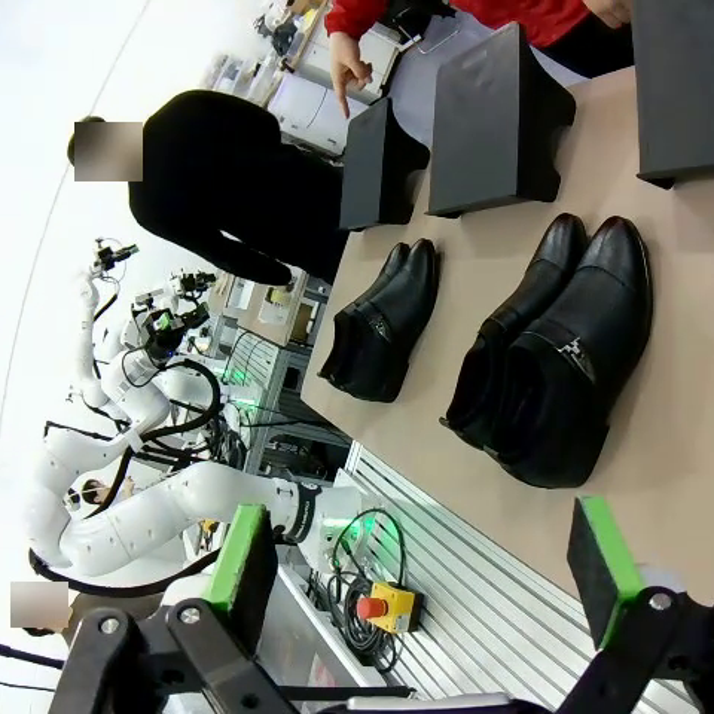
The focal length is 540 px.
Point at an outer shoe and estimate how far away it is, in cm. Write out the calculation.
Position in the image: (390, 320)
Opposite edges: (355, 397), (419, 240)
Span in the image = sqrt((419 - 355)^2 + (397 - 240)^2) = 170 px
Real span: about 26.8 cm
Depth = focal length * real span / span in the image = 540 * 26.8 / 170 = 85.1 cm
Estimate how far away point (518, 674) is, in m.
0.636
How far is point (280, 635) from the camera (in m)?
1.193
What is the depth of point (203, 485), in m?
0.945
